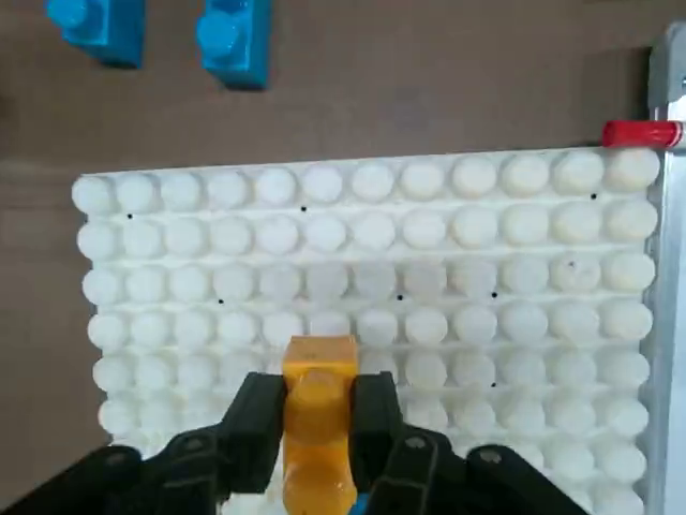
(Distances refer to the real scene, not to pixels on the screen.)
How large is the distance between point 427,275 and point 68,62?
1.000 feet

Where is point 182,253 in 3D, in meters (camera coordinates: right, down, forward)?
(-0.111, -0.006, 0.280)

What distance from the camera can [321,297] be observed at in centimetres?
27.3

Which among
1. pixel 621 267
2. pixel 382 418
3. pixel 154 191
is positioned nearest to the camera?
pixel 382 418

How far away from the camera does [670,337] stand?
0.865 feet

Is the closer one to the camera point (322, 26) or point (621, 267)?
point (621, 267)

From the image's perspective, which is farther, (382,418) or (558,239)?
(558,239)

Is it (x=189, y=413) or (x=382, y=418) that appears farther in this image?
(x=189, y=413)

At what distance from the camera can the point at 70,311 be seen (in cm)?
32.6

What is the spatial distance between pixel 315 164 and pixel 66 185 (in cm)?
20.2

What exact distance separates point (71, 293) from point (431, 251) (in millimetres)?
279

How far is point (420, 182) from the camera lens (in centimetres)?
25.7

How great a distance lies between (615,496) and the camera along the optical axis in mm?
271

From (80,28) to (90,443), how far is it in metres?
0.306

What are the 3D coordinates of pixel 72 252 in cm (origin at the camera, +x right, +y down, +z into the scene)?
(-21.4, -0.7, 32.1)

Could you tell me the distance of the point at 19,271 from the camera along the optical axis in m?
0.327

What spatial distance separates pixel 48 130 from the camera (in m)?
0.313

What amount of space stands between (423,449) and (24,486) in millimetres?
402

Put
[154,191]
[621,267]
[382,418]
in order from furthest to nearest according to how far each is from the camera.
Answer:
[154,191] → [621,267] → [382,418]

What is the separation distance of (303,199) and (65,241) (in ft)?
0.651

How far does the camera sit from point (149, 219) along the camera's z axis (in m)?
0.281

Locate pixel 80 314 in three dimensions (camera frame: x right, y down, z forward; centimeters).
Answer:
(-21.0, 4.2, 32.5)

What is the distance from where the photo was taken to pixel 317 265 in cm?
27.2
